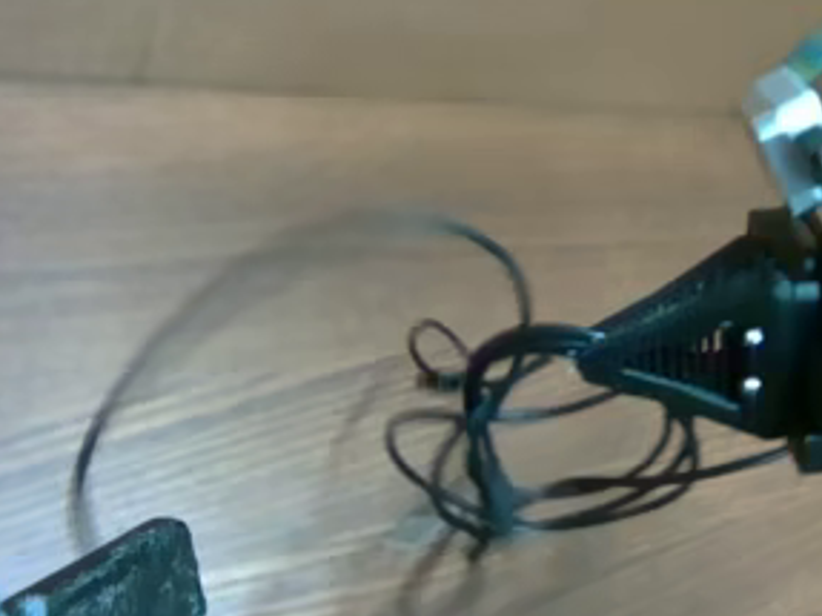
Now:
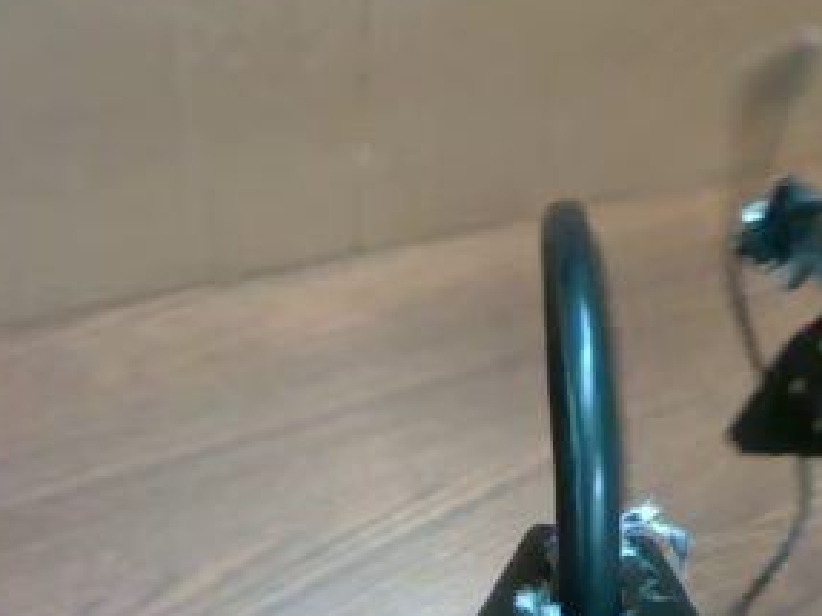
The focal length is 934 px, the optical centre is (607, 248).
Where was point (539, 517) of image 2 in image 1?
[285, 448]
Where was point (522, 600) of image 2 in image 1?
on the gripper
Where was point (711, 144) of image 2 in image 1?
[576, 70]
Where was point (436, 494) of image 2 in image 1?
[169, 398]
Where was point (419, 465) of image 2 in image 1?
[155, 359]
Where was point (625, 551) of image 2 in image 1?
on the gripper
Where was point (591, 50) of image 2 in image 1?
out of view
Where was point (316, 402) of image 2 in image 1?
[39, 255]
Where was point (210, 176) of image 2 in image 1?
out of view
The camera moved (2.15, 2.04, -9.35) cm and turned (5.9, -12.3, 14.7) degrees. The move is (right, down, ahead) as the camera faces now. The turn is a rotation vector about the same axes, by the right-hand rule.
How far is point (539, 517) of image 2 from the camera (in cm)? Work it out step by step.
Same point in image 1: (285, 448)
Lens distortion: small
With the camera's turn undone = (285, 448) rotated by (-5.9, 12.3, -14.7) degrees = (560, 589)
Parallax in y = 589 - 517 = 72 px
Pixels from centre = 589 - 248 = 341 px
Depth = (focal length * move down - pixels from centre * move ahead) / parallax = (934 * 2.04 - 341 * (-9.35)) / 72 = (1905.36 - (-3188.35)) / 72 = 5093.71 / 72 = 70.7 cm
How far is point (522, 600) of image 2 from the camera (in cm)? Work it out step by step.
Same point in image 1: it moves with the camera, so can't triangulate
Depth by eye: about 7.5 cm
